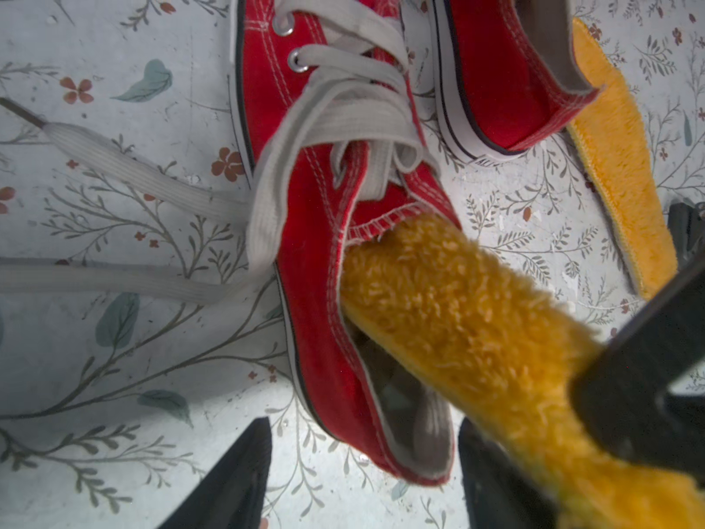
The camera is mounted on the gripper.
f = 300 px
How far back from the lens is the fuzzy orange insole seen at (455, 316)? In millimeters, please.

About 79 millimeters from the camera.

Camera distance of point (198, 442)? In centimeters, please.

Maybe 14.4 centimeters.

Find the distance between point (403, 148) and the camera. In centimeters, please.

I'd estimate 10.5 centimeters.

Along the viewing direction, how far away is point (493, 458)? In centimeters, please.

The depth is 7.3 centimeters.

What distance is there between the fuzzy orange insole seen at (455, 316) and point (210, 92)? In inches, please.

I get 6.2 inches.

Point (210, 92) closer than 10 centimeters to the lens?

no

